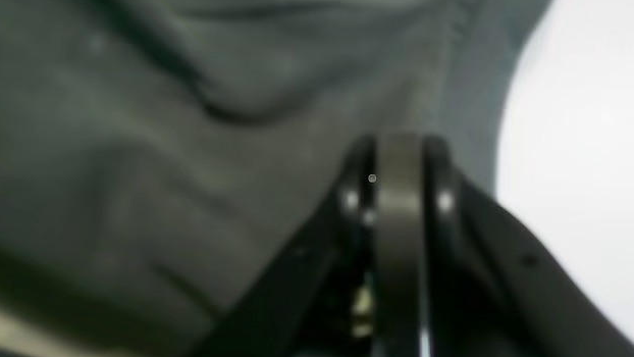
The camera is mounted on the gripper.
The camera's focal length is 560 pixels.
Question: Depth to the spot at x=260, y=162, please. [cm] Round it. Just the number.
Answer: 13

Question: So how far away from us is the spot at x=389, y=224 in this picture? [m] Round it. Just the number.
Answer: 0.09

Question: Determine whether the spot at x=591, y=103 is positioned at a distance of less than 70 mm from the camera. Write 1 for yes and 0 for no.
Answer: 0

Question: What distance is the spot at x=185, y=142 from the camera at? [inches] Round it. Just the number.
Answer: 5

